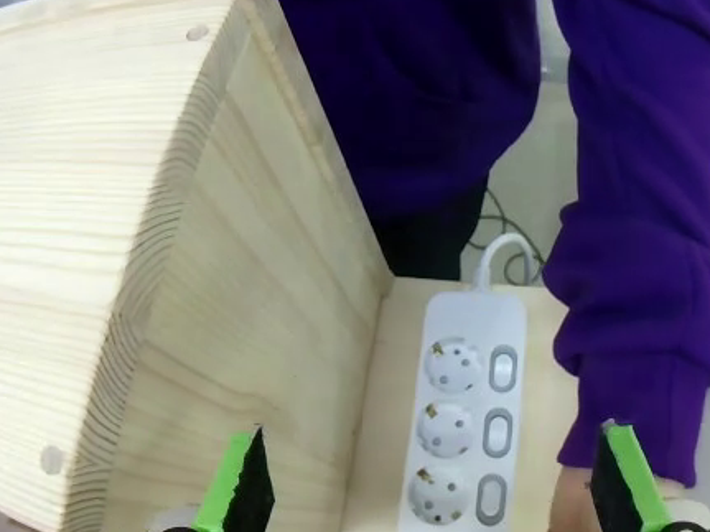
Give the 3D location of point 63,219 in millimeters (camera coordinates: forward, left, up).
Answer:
(167, 89, 14)

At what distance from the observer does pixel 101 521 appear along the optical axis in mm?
145

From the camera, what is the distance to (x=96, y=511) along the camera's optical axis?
0.470 feet

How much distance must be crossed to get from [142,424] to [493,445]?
9.67 inches

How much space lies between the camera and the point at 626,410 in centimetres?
25.3

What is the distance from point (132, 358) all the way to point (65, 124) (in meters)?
0.09

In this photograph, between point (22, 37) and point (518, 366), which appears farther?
point (518, 366)

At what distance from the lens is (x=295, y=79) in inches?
9.23

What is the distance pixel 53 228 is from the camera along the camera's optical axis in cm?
16.7

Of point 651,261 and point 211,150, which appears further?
point 651,261

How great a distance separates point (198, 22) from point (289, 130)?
6.9 cm

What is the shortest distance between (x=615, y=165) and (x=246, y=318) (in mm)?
190

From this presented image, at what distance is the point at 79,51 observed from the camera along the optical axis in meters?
0.20

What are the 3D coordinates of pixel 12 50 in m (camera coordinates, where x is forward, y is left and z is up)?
(0.216, 0.149, 0.092)

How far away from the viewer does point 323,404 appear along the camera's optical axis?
1.098ft

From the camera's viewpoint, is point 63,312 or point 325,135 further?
point 325,135

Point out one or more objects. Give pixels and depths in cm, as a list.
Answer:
- white power strip (463,422): 36.1 cm
- purple sleeve (638,198): 26.5 cm

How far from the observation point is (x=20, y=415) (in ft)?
0.47
